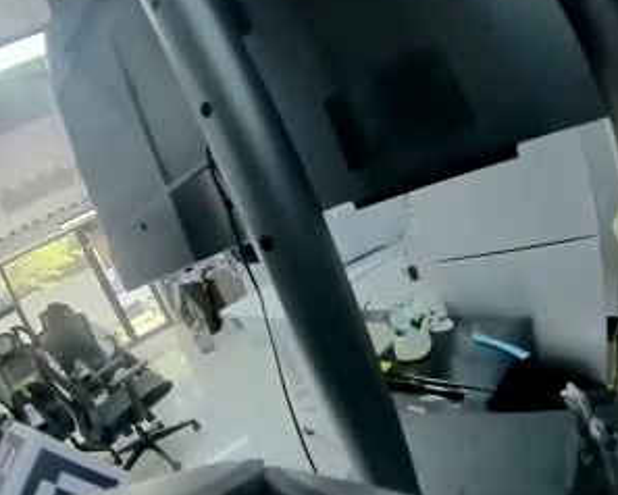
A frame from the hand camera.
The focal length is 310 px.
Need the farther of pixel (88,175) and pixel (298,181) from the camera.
Pixel (88,175), by depth.
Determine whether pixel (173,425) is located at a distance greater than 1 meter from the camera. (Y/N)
Y
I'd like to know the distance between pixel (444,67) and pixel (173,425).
It's about 2.25 meters.
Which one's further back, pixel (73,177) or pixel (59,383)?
Pixel (73,177) is further away.
